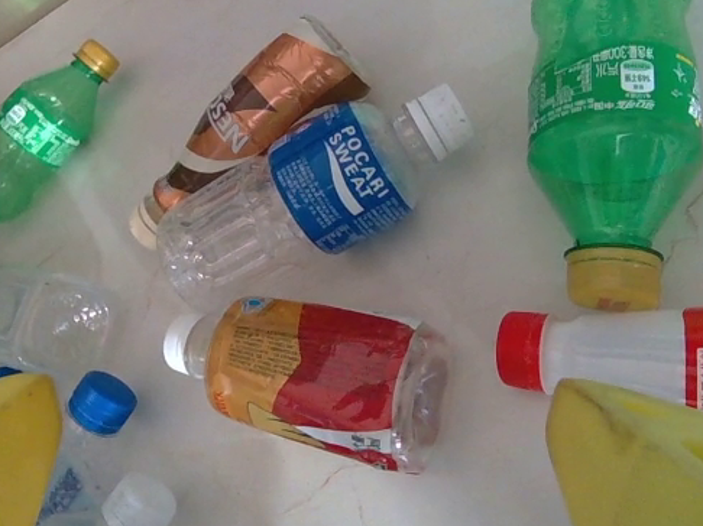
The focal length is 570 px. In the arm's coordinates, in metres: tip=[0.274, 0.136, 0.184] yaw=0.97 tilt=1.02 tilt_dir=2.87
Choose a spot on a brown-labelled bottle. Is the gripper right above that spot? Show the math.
Brown-labelled bottle: pixel (256, 117)
Spot straight below the gripper: (501, 456)
Gap right in the picture ≈ -0.089 m
Gap up in the picture ≈ 0.161 m
Picture right, in the arm's axes = (cos(yaw), sin(yaw)) = (cos(0.97), sin(0.97)) = (0.565, 0.825)
Picture up, in the arm's axes = (-sin(yaw), cos(yaw)) = (-0.825, 0.565)
Move = gap right × picture right + gap up × picture up = -0.089 × (0.565, 0.825) + 0.161 × (-0.825, 0.565) = (-0.183, 0.018) m
New position = tip + move = (0.274, 0.136) + (-0.183, 0.018) = (0.091, 0.154) m
Distance to move = √((-0.183)² + 0.018²) = 0.184 m
Lined up (within 0.02 m)? 0.184 ≥ 0.02, so no
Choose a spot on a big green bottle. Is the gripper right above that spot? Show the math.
Big green bottle: pixel (618, 117)
Spot straight below the gripper: (501, 456)
Gap right in the picture ≈ 0.067 m
Gap up in the picture ≈ 0.107 m
Picture right, in the arm's axes = (cos(yaw), sin(yaw)) = (cos(0.97), sin(0.97)) = (0.565, 0.825)
Picture up, in the arm's axes = (-sin(yaw), cos(yaw)) = (-0.825, 0.565)
Move = gap right × picture right + gap up × picture up = 0.067 × (0.565, 0.825) + 0.107 × (-0.825, 0.565) = (-0.050, 0.116) m
New position = tip + move = (0.274, 0.136) + (-0.050, 0.116) = (0.224, 0.252) m
Distance to move = √((-0.050)² + 0.116²) = 0.126 m
Lined up (within 0.02 m)? 0.126 ≥ 0.02, so no
